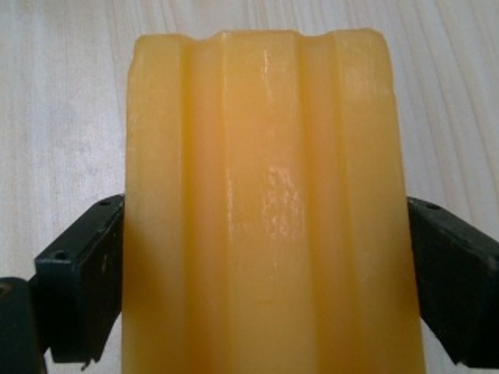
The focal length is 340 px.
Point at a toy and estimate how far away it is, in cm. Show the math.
Position in the image: (265, 211)
Endpoints: (127, 201), (406, 201)
Apparent size = 406 - 127 = 279 px
Physical size: about 6.6 cm
Depth = focal length * physical size / apparent size = 340 * 6.6 / 279 = 8.0 cm
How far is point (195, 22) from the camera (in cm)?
18.8
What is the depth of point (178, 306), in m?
0.075
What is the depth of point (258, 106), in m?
0.081
